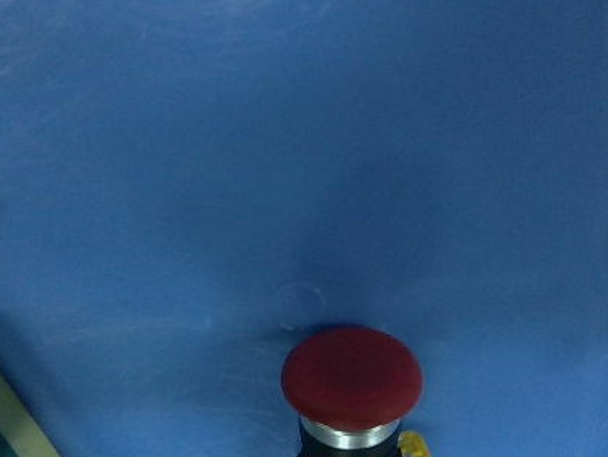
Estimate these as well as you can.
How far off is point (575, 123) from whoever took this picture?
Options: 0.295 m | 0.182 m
0.182 m
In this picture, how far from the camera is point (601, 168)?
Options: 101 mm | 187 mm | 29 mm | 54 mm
187 mm
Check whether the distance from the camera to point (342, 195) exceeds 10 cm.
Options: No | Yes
Yes
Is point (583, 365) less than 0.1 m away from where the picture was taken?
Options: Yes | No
No
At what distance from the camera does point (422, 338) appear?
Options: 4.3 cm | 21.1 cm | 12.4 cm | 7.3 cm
21.1 cm
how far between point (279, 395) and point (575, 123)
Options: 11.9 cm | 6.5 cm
11.9 cm
